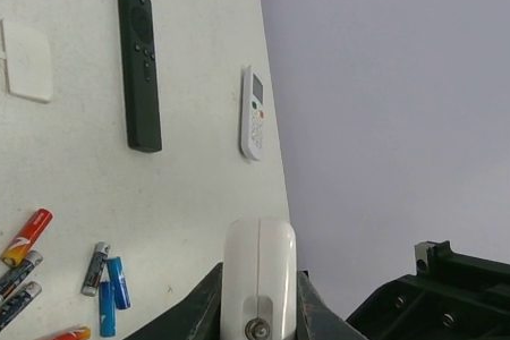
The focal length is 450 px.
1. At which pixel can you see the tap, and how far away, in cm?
Not in frame.
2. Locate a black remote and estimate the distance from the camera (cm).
138,67, 40.0 cm
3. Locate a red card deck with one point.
Not found.
